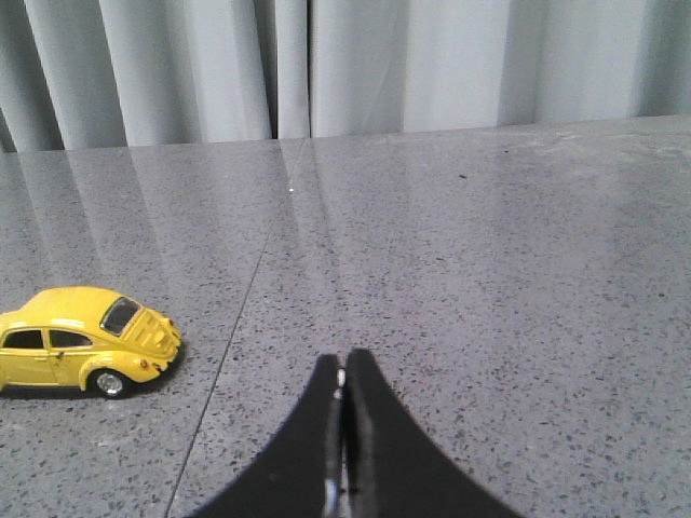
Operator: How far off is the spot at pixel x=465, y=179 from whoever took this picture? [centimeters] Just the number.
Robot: 50.0
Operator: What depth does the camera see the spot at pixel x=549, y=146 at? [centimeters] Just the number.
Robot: 57.8
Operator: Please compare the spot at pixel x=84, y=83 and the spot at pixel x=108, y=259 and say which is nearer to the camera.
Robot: spot at pixel x=108, y=259
